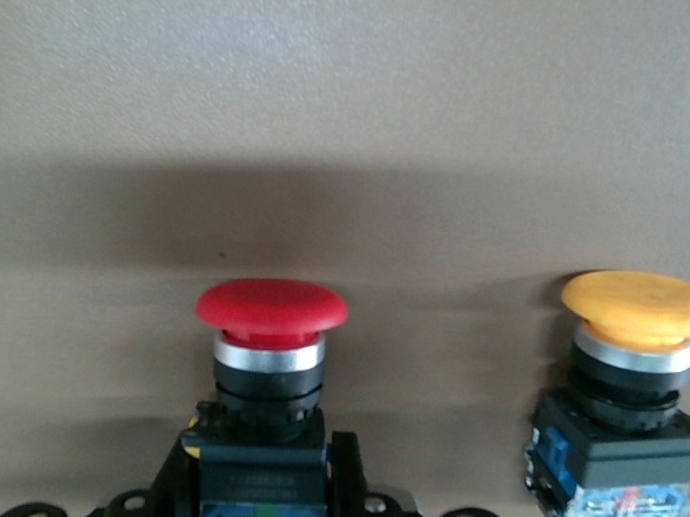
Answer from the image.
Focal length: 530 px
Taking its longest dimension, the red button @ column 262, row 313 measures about 1.5 in.
